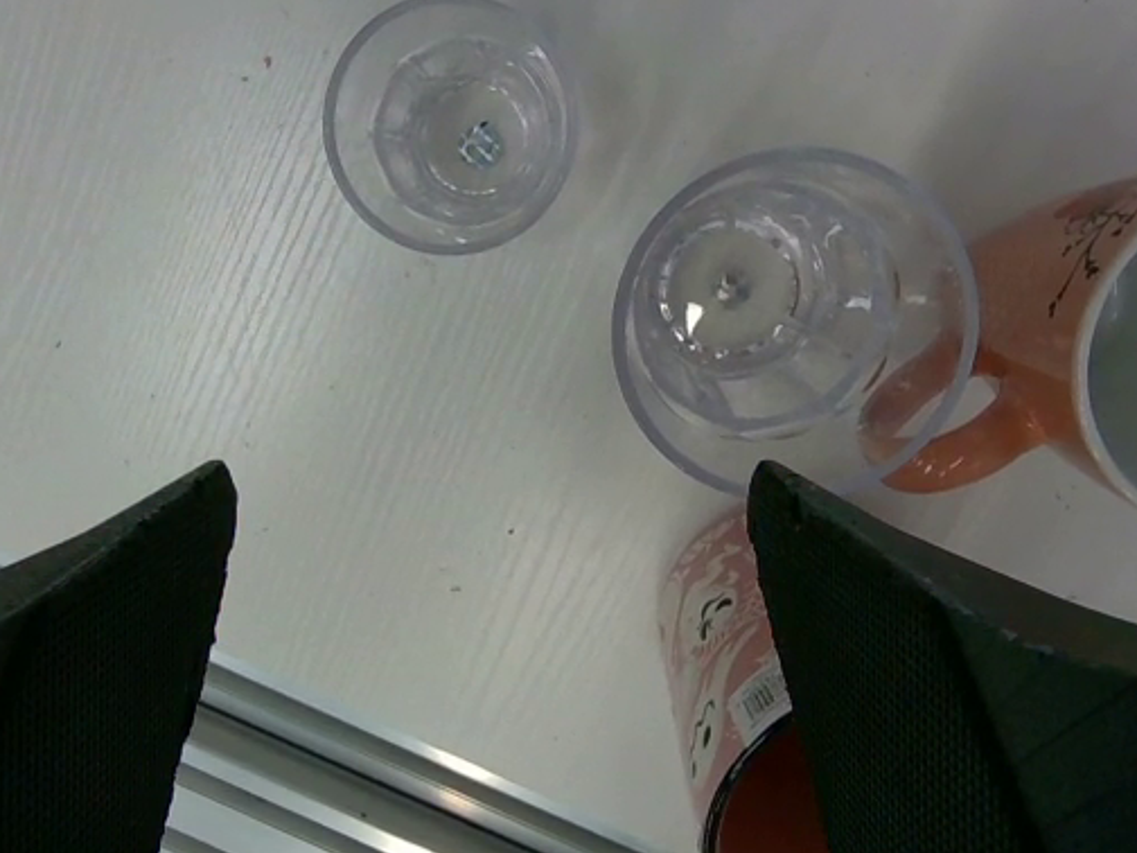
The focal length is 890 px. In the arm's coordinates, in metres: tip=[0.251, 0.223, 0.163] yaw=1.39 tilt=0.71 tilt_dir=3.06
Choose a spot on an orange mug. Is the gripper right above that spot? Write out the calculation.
Orange mug: at (1113, 357)
Where the gripper would land: (531, 349)
Offset right in the image ≈ 0.180 m
Offset up in the image ≈ 0.000 m
Image right, in the arm's axes = (cos(yaw), sin(yaw)) = (cos(1.39), sin(1.39)) = (0.180, 0.984)
Image up, in the arm's axes = (-sin(yaw), cos(yaw)) = (-0.984, 0.180)
Move = offset right * image right + offset up * image up = 0.180 * (0.180, 0.984) + 0.000 * (-0.984, 0.180) = (0.032, 0.177) m
New position = tip + move = (0.251, 0.223) + (0.032, 0.177) = (0.283, 0.400) m
Distance to move = sqrt(0.032^2 + 0.177^2) = 0.180 m
Lined up (within 0.02 m)? 0.180 >= 0.02, so no
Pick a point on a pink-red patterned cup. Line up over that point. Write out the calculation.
Pink-red patterned cup: at (752, 707)
Where the gripper would land: (531, 349)
Offset right in the image ≈ 0.056 m
Offset up in the image ≈ -0.068 m
Image right, in the arm's axes = (cos(yaw), sin(yaw)) = (cos(1.39), sin(1.39)) = (0.180, 0.984)
Image up, in the arm's axes = (-sin(yaw), cos(yaw)) = (-0.984, 0.180)
Move = offset right * image right + offset up * image up = 0.056 * (0.180, 0.984) + (-0.068) * (-0.984, 0.180) = (0.077, 0.043) m
New position = tip + move = (0.251, 0.223) + (0.077, 0.043) = (0.328, 0.266) m
Distance to move = sqrt(0.077^2 + 0.043^2) = 0.088 m
Lined up already (within 0.02 m)? 0.088 >= 0.02, so no
